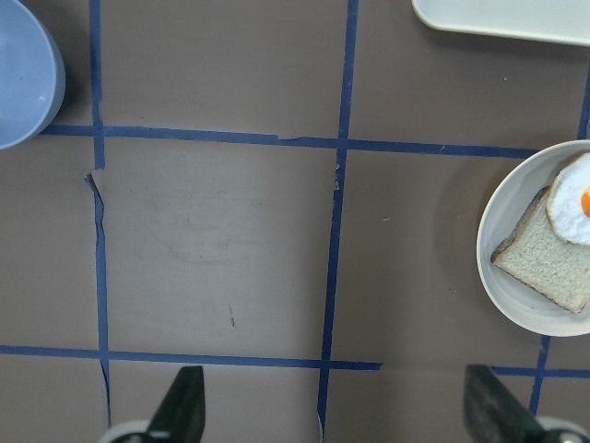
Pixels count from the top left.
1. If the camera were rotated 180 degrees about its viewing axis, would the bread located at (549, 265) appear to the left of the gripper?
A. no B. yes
B. yes
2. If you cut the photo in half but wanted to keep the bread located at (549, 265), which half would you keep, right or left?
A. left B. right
B. right
